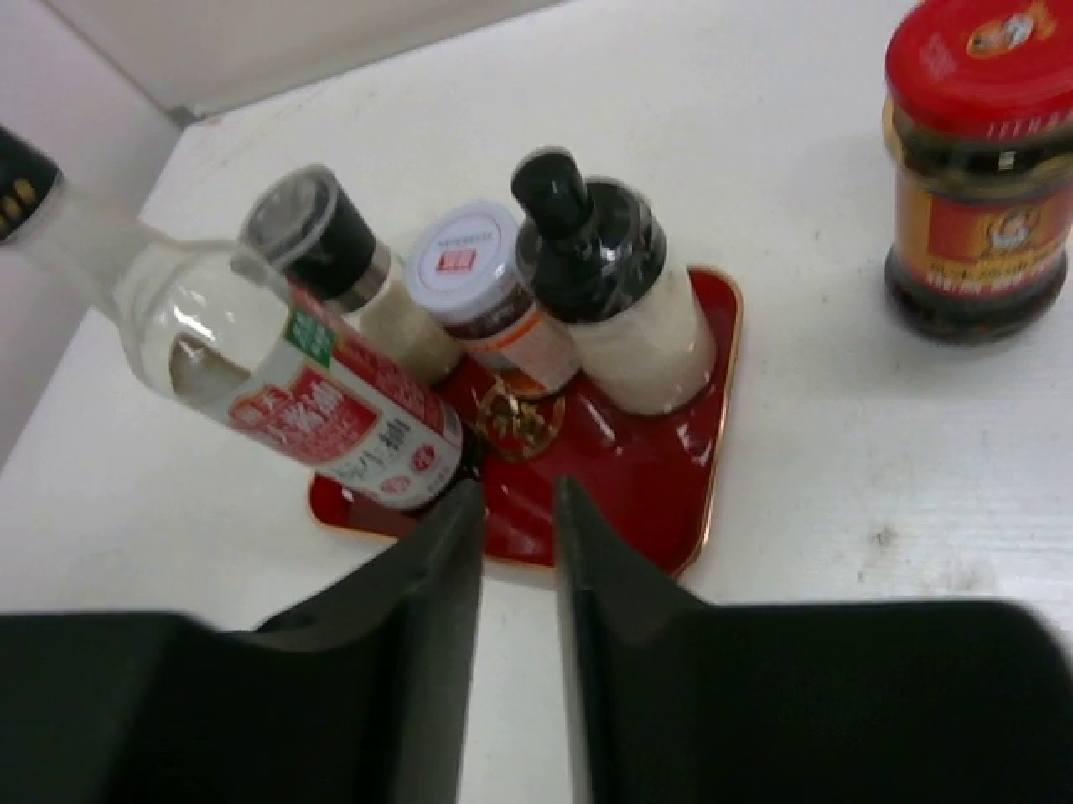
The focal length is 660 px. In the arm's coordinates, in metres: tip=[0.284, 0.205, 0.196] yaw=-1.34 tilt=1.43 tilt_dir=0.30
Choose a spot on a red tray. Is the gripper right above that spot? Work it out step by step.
Red tray: at (646, 469)
Where the gripper would land: (706, 638)
Offset right in the image ≈ -0.017 m
Offset up in the image ≈ 0.081 m
Image right, in the arm's axes = (cos(yaw), sin(yaw)) = (cos(-1.34), sin(-1.34)) = (0.229, -0.973)
Image up, in the arm's axes = (-sin(yaw), cos(yaw)) = (0.973, 0.229)
Move = offset right · image right + offset up · image up = -0.017 · (0.229, -0.973) + 0.081 · (0.973, 0.229) = (0.075, 0.035) m
Target = tip + move = (0.284, 0.205) + (0.075, 0.035) = (0.359, 0.240) m
Distance to move = √(0.075² + 0.035²) = 0.083 m
Lined up (within 0.02 m)? 0.083 ≥ 0.02, so no
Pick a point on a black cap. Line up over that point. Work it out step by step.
Black cap: at (549, 188)
Where the gripper would land: (706, 638)
Offset right in the image ≈ 0.001 m
Offset up in the image ≈ 0.121 m
Image right, in the arm's axes = (cos(yaw), sin(yaw)) = (cos(-1.34), sin(-1.34)) = (0.229, -0.973)
Image up, in the arm's axes = (-sin(yaw), cos(yaw)) = (0.973, 0.229)
Move = offset right · image right + offset up · image up = 0.001 · (0.229, -0.973) + 0.121 · (0.973, 0.229) = (0.118, 0.027) m
Target = tip + move = (0.284, 0.205) + (0.118, 0.027) = (0.402, 0.232) m
Distance to move = √(0.118² + 0.027²) = 0.121 m
Lined up before moving (within 0.02 m)? 0.121 ≥ 0.02, so no
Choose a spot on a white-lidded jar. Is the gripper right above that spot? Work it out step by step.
White-lidded jar: at (463, 280)
Where the gripper would land: (706, 638)
Offset right in the image ≈ -0.063 m
Offset up in the image ≈ 0.142 m
Image right, in the arm's axes = (cos(yaw), sin(yaw)) = (cos(-1.34), sin(-1.34)) = (0.229, -0.973)
Image up, in the arm's axes = (-sin(yaw), cos(yaw)) = (0.973, 0.229)
Move = offset right · image right + offset up · image up = -0.063 · (0.229, -0.973) + 0.142 · (0.973, 0.229) = (0.124, 0.094) m
Target = tip + move = (0.284, 0.205) + (0.124, 0.094) = (0.408, 0.299) m
Distance to move = √(0.124² + 0.094²) = 0.156 m
Lined up (within 0.02 m)? 0.156 ≥ 0.02, so no
